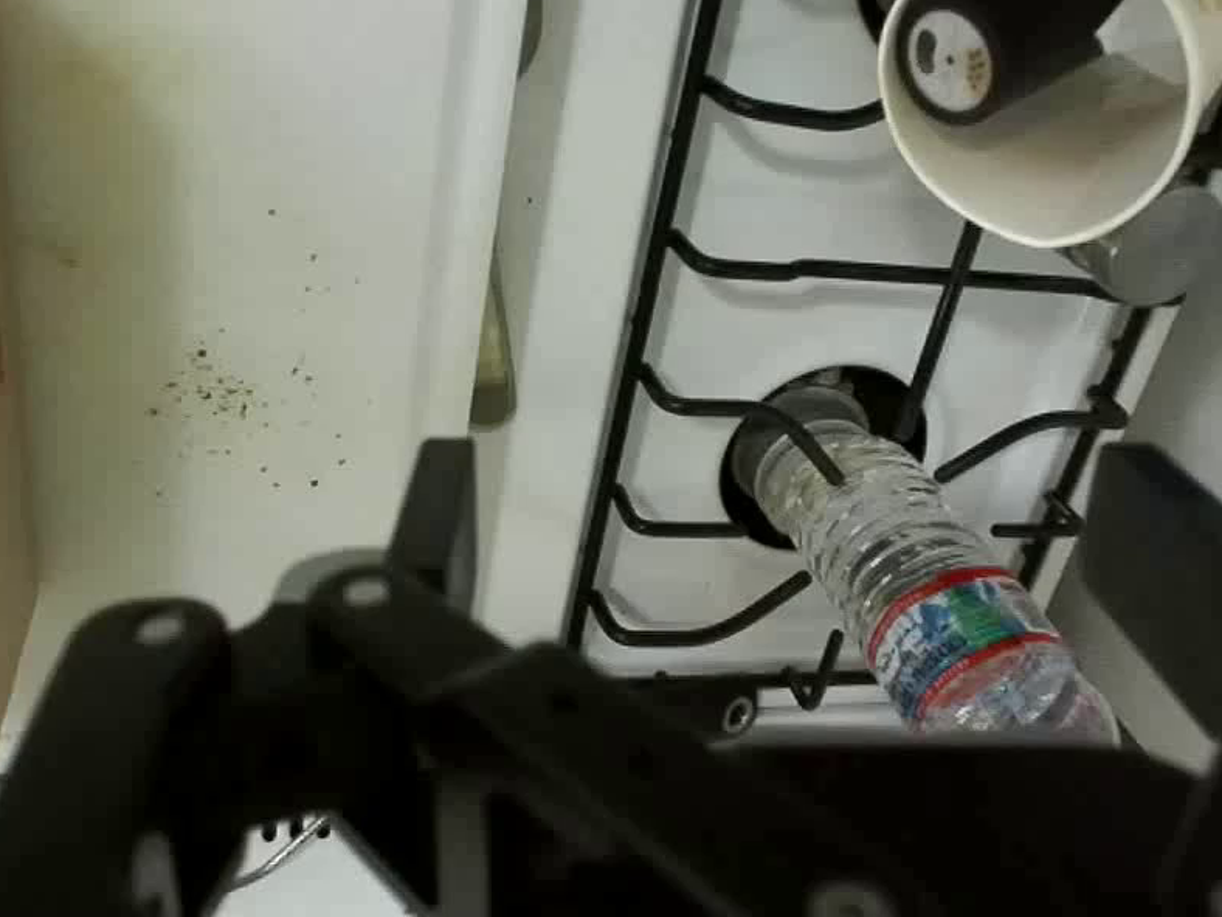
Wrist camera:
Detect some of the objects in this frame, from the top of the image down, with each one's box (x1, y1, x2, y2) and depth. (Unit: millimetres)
1. silver metal cylinder: [1061, 185, 1222, 306], 391 mm
2. clear plastic bottle: [751, 414, 1117, 743], 392 mm

